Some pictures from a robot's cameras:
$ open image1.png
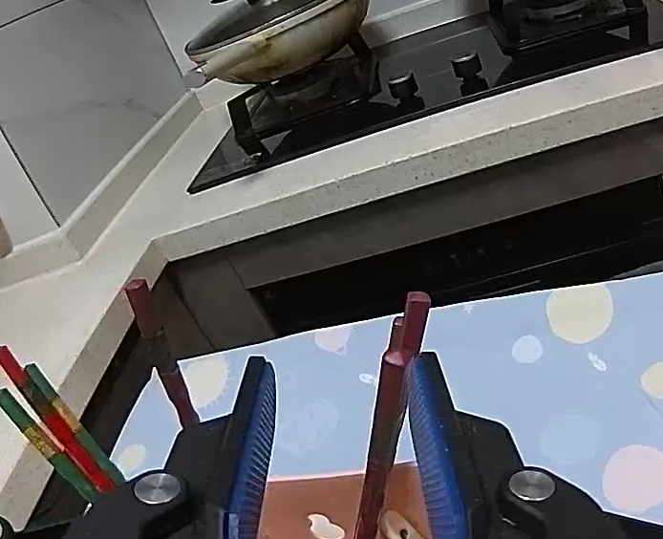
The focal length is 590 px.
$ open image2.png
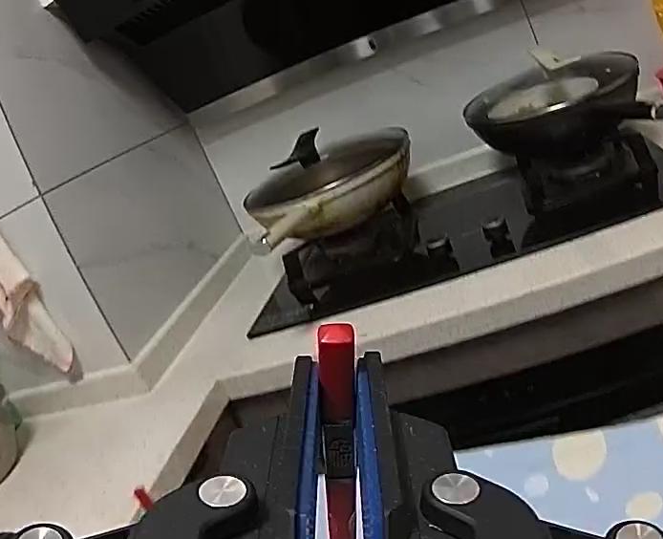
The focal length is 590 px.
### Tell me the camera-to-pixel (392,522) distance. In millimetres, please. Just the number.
75

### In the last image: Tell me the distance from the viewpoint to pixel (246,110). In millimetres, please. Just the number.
1301

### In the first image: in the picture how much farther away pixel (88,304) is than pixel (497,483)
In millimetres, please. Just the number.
590

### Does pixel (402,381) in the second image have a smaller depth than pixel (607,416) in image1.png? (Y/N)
N

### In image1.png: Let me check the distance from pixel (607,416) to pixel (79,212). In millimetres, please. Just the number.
746

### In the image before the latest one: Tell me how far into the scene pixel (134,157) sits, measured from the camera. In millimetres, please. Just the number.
977

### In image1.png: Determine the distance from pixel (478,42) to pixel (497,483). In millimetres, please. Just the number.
916

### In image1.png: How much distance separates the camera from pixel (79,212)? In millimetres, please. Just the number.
820

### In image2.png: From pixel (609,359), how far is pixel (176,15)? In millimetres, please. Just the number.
942

